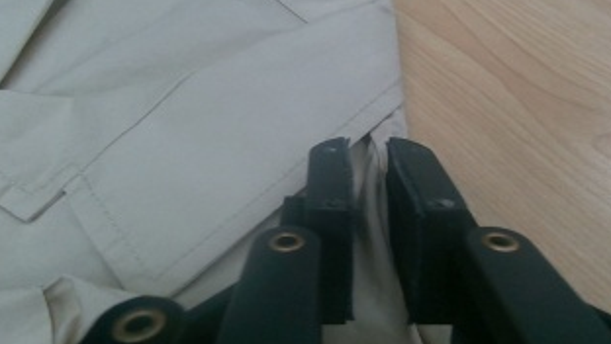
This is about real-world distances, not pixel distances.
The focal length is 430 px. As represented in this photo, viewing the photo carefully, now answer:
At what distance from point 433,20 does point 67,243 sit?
0.421ft

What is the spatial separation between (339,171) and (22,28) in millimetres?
104

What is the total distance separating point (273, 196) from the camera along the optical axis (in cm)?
9.0

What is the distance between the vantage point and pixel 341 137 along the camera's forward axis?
95mm

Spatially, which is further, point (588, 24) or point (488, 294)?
point (588, 24)

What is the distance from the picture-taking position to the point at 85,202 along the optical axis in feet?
0.302

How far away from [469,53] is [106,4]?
0.398 ft

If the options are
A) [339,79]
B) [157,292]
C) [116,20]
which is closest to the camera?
[157,292]

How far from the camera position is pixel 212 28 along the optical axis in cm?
12.3

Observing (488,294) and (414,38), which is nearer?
(488,294)

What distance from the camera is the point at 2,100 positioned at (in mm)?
104

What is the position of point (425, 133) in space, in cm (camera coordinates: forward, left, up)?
(11.7, -3.4, 1.1)

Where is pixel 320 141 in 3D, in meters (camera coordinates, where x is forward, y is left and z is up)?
(0.096, -0.003, 0.007)

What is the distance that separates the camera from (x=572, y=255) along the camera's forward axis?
0.336 feet

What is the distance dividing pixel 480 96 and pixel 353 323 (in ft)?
0.274

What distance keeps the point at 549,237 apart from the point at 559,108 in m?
0.044

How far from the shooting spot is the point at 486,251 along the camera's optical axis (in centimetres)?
6.5

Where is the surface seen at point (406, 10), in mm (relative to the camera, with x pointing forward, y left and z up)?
(149, -37, 58)

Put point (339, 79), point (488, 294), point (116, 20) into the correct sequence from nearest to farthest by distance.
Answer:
point (488, 294), point (339, 79), point (116, 20)

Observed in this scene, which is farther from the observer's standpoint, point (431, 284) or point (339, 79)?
point (339, 79)

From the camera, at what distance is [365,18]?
4.84 inches

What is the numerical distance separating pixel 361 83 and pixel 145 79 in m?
0.055

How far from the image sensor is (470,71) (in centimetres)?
13.3
